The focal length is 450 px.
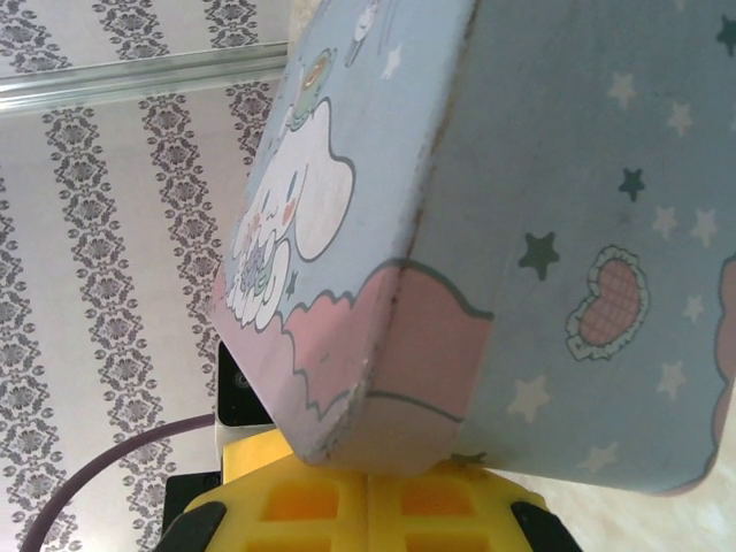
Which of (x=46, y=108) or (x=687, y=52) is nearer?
(x=687, y=52)

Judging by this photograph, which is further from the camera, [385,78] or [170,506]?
[170,506]

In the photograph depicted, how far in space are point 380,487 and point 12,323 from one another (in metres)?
0.736

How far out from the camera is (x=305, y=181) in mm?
94

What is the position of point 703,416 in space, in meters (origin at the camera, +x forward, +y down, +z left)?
(0.074, 0.023, -0.055)

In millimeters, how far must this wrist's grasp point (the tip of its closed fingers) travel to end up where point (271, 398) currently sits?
28

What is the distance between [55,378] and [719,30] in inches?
29.61

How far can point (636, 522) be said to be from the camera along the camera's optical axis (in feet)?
0.624

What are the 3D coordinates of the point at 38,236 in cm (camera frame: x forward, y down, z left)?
(63.7, -6.3, 46.9)

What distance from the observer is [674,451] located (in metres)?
0.074

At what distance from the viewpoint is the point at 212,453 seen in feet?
2.118

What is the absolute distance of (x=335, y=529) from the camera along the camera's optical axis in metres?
0.058

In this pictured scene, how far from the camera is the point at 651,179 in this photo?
0.224 feet

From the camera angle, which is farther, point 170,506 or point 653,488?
point 170,506

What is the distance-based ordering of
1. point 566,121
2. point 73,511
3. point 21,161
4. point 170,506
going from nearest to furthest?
point 566,121
point 170,506
point 73,511
point 21,161

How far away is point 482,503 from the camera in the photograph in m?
0.064

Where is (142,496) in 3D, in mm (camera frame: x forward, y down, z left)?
(620, 298, 313)

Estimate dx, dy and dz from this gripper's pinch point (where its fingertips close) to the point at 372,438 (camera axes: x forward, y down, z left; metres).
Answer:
(-0.034, -0.015, 0.000)

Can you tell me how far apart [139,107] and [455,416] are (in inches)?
30.75

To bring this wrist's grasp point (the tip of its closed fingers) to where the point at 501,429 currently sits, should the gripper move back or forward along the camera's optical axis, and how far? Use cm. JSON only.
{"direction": "back", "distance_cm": 2.6}

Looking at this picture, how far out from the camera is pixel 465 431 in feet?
0.212

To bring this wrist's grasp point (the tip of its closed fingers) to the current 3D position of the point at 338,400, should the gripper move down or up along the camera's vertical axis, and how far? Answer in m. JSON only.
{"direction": "up", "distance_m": 0.020}

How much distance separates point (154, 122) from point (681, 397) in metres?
0.773

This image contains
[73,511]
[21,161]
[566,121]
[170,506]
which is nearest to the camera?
[566,121]

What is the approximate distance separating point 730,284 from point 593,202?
3.1 centimetres

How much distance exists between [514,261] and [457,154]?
0.017 meters

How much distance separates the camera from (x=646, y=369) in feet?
0.234
